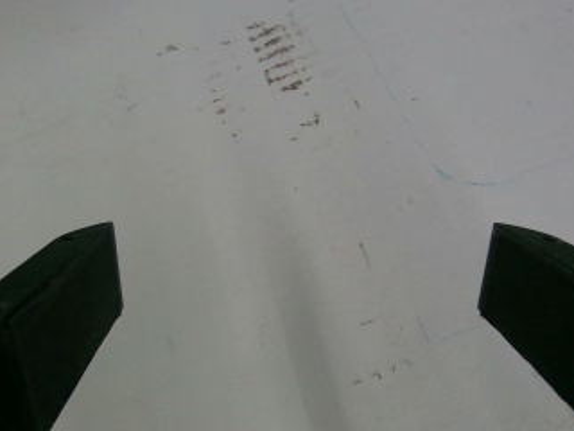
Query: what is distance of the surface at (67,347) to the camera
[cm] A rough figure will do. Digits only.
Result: 7
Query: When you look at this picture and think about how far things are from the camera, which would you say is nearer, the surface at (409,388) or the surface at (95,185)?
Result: surface at (409,388)
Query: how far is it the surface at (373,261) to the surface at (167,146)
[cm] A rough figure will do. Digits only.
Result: 16
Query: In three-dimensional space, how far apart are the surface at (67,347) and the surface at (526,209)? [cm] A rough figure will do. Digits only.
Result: 25
